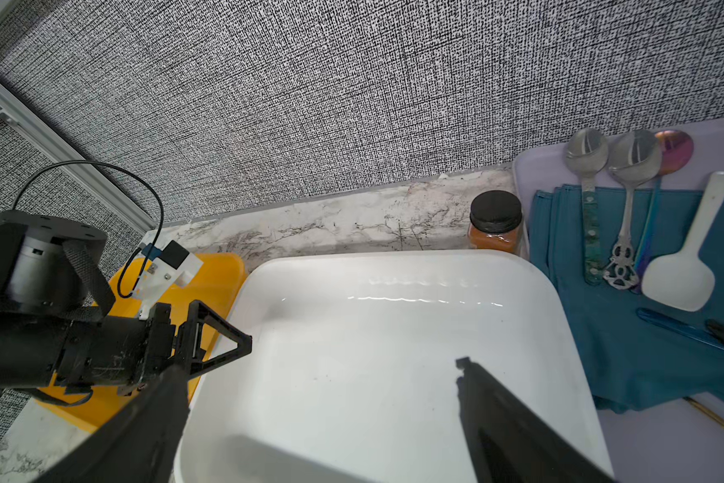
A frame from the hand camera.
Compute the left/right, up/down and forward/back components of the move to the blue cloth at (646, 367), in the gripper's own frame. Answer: Right 26 cm; down 10 cm; forward 9 cm.
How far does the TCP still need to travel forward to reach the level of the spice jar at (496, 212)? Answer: Around 18 cm.
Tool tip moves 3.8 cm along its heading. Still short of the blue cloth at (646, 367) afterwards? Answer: Yes.
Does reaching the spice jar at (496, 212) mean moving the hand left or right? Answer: Right.
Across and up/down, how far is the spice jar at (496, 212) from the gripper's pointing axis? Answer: Right 17 cm; down 2 cm.
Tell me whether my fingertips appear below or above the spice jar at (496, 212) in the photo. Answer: Below.
